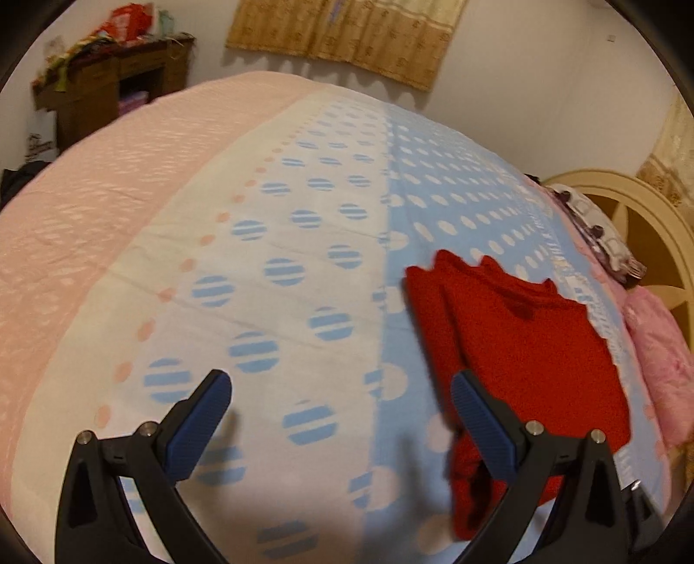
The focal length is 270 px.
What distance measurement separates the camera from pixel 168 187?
21.3cm

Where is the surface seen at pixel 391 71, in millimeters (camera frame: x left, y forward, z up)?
(-355, 1292, 1532)

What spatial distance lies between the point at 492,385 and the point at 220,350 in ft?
0.622

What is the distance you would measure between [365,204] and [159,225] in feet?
0.700

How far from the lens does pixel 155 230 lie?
17.8cm

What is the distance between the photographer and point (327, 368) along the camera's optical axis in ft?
0.521

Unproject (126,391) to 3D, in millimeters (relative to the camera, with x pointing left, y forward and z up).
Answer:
(118, 106, -53)

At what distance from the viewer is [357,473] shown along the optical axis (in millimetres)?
122

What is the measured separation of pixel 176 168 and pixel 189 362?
0.758ft

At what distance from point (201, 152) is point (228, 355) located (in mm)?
269

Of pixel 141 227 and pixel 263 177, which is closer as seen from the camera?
pixel 141 227

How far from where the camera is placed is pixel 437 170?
0.445 metres

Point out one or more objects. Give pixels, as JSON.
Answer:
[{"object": "pink pillow", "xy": [663, 364]}, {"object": "wooden desk", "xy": [108, 90]}, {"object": "cream headboard", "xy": [641, 234]}]

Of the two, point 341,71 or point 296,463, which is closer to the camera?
point 296,463

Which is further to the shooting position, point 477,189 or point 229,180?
point 477,189

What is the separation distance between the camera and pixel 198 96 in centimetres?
42.2

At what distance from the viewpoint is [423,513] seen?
112 millimetres

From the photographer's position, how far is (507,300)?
253 millimetres
